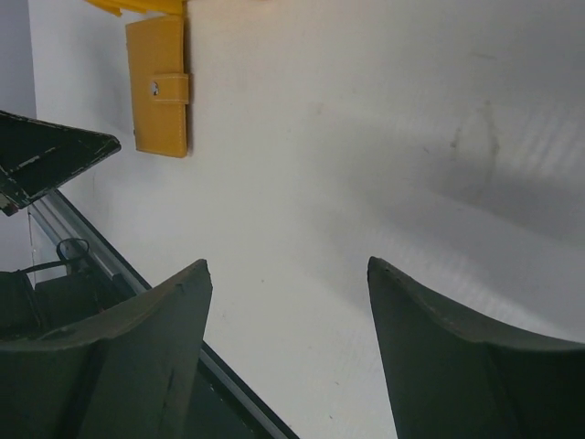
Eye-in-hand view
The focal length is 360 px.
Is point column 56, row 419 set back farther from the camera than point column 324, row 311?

No

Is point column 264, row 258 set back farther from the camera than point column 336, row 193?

Yes

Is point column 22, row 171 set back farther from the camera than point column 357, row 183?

Yes

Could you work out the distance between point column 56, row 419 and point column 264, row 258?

That's roughly 207 millimeters.

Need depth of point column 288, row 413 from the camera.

About 273 millimeters from the camera.

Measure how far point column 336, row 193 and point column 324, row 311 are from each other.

About 80 millimeters.

